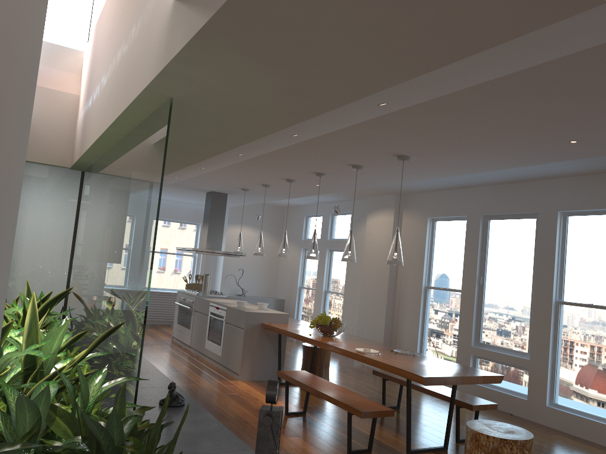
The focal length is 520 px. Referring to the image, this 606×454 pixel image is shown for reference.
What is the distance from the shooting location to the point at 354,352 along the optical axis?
15.8 ft

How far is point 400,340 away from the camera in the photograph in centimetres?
781

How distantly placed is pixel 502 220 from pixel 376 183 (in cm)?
168

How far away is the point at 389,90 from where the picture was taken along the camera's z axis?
2.44m

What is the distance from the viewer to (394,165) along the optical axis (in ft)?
17.0

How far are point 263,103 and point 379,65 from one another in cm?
82

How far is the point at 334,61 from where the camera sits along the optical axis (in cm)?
212

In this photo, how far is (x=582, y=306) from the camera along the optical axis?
5512mm

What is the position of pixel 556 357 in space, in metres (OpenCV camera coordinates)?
(2.75, 1.42, 5.70)

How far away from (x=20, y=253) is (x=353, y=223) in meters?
5.35

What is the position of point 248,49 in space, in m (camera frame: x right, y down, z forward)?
(-0.21, -0.70, 2.08)

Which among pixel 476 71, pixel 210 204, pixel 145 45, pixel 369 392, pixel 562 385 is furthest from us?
pixel 210 204

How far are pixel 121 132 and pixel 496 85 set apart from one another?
2520 mm

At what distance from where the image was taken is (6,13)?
69.1 inches

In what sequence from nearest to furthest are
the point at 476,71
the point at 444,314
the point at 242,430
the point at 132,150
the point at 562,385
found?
the point at 476,71 < the point at 132,150 < the point at 242,430 < the point at 562,385 < the point at 444,314

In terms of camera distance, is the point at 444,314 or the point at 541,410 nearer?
the point at 541,410

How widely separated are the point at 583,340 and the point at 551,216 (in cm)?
137

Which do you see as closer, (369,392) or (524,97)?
(524,97)

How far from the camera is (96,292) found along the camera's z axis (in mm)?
4096

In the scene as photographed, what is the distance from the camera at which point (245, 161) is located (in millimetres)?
5754

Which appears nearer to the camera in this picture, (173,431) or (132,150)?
(173,431)

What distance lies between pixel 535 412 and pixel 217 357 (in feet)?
12.8

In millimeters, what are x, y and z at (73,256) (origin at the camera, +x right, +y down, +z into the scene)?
(-2520, 321, 5753)
